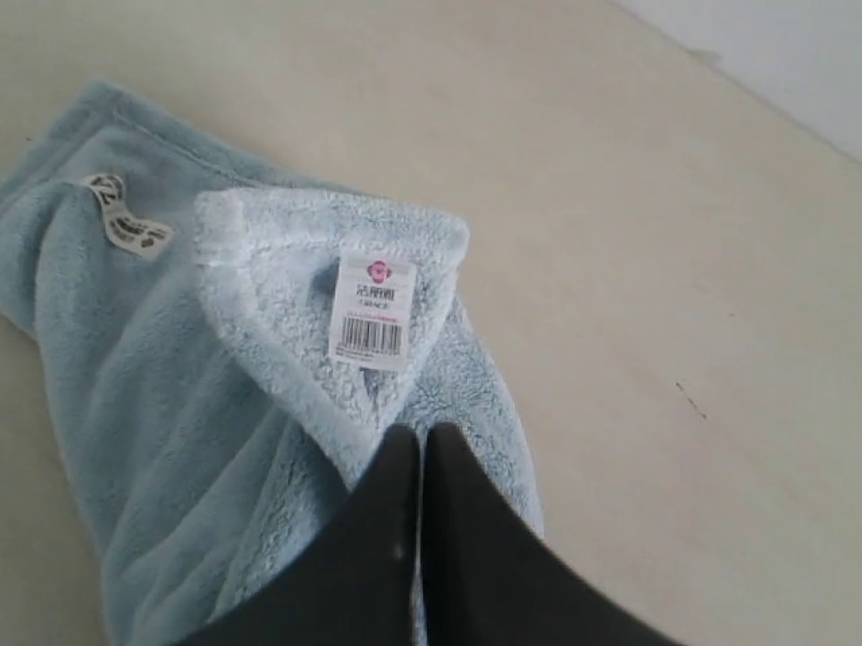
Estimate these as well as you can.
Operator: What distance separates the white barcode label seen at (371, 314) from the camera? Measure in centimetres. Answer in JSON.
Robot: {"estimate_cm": 25.1}
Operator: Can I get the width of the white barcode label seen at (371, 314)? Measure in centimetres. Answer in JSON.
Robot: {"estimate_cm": 3.0}
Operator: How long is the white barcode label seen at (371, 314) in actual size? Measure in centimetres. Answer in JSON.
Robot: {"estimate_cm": 4.5}
